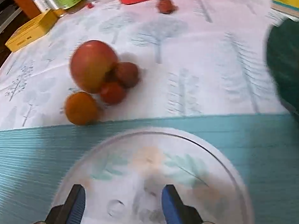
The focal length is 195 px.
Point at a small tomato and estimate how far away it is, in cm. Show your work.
Position in the image: (112, 92)
Edge pixels: (103, 85), (121, 101)
Apparent span = √((121 - 103)² + (101 - 85)²) = 24 px
Physical span ≈ 2.9 cm
Depth = focal length × physical span / apparent span = 195 × 2.9 / 24 = 23.6 cm
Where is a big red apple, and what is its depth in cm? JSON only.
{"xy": [93, 66], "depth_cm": 21.3}
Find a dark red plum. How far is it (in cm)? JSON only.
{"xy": [127, 74], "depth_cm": 22.2}
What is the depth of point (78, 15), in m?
0.469
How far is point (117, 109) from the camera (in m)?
0.233
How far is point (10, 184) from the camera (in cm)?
25.1
